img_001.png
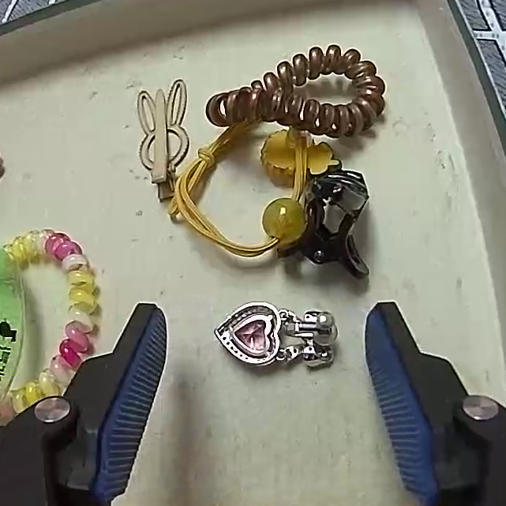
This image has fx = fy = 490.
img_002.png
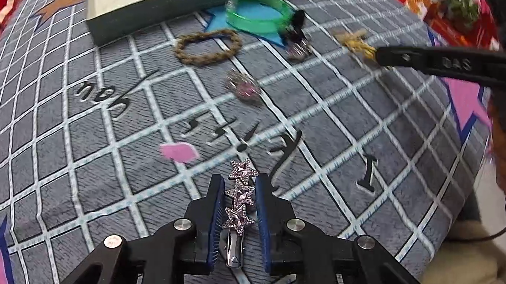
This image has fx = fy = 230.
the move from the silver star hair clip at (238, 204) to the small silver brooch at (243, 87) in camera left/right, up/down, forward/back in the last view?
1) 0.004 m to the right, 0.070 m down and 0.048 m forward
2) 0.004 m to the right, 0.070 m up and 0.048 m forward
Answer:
2
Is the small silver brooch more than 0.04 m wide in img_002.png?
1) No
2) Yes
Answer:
1
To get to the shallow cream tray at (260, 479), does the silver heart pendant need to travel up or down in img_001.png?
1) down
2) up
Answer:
1
